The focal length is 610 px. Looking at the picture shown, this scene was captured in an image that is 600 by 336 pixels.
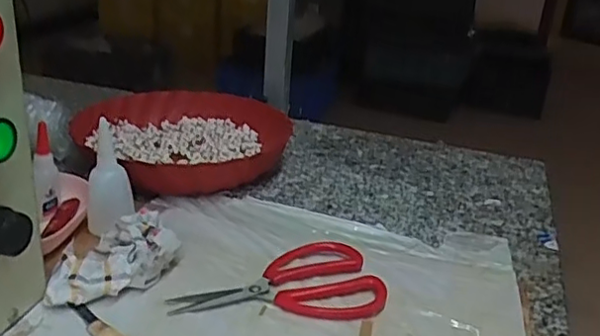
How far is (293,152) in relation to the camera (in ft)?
2.609

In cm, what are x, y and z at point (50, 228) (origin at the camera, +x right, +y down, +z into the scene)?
(-21.6, 5.3, 53.3)

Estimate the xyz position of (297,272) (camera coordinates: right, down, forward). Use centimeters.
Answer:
(-0.2, 8.7, 51.1)

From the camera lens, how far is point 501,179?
0.767m

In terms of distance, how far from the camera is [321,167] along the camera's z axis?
75.4cm

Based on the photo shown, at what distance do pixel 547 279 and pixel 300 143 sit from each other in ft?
1.233

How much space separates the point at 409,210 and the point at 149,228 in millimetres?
285

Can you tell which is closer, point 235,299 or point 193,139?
point 235,299

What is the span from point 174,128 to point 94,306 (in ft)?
1.270

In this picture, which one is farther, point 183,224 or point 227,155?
point 227,155

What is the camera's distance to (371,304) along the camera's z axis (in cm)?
47.6

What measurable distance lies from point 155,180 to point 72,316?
7.80 inches

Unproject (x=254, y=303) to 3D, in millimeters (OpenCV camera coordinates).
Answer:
(-35, 105, 471)

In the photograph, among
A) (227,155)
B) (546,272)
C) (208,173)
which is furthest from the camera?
(227,155)

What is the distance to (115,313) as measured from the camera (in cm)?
45.3

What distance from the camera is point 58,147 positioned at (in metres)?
0.726

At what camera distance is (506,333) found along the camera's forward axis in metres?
0.469

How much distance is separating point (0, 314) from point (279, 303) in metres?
0.199

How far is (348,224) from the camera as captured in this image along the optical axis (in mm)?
617

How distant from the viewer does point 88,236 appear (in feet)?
1.823

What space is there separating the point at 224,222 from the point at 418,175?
0.268 m

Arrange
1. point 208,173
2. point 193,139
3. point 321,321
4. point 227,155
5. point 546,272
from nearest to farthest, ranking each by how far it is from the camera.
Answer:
point 321,321, point 546,272, point 208,173, point 227,155, point 193,139

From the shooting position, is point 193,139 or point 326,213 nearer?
point 326,213
